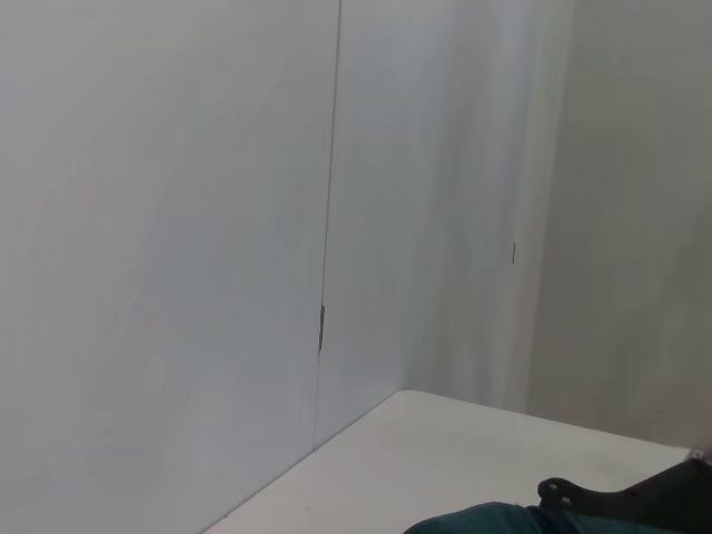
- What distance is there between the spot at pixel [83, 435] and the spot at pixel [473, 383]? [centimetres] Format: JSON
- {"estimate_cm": 86.0}
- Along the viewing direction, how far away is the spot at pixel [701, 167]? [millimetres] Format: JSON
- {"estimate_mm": 1426}
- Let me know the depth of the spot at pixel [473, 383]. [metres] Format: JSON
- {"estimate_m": 1.159}
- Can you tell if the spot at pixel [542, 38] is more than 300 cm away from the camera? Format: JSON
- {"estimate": false}
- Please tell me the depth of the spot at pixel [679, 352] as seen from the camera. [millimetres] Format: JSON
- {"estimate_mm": 1486}
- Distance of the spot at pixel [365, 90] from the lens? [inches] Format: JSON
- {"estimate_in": 24.8}
